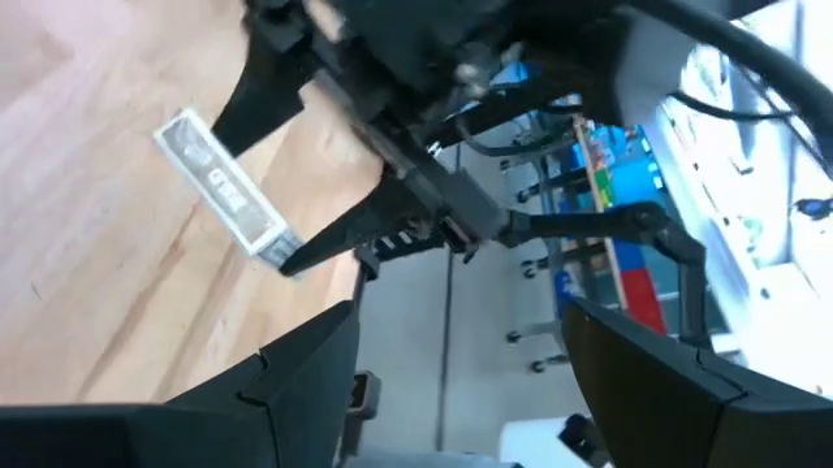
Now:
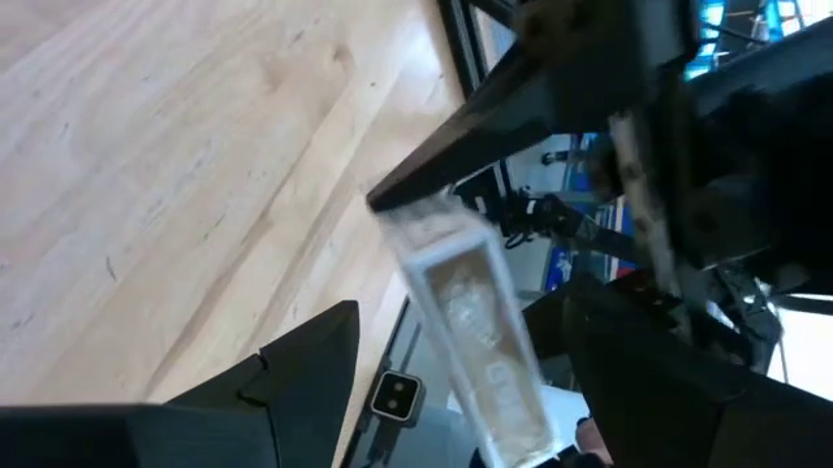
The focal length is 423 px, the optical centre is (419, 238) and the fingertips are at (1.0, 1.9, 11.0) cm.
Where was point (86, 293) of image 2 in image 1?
[16, 309]
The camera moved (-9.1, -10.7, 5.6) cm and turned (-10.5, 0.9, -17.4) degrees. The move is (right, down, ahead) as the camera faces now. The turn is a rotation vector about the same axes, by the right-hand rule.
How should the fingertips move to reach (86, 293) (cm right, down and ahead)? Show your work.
Match in image 1: (16, 309)
Lens distortion: small
Corrected for the turn = (16, 309) rotated by (10.5, -0.9, 17.4) degrees = (7, 105)
Shift in y = 105 - 293 = -188 px
Pixels from centre = 105 - 238 = -133 px
Depth = (focal length × move down - pixels from centre × move ahead) / shift = (423 × (-10.7) - (-133) × 5.6) / (-188) = (-4526.1 - (-744.8)) / (-188) = -3781.3 / (-188) = 20.1 cm
Right of the camera ≈ -16.1 cm
Down from the camera ≈ 2.6 cm
Offset = (right, down, depth) - fingertips = (-16.1, 2.6, 20.1) - (1.0, 1.9, 11.0) = (-17.1, 0.7, 9.1) cm
Would the fingertips close on that exact spot? no
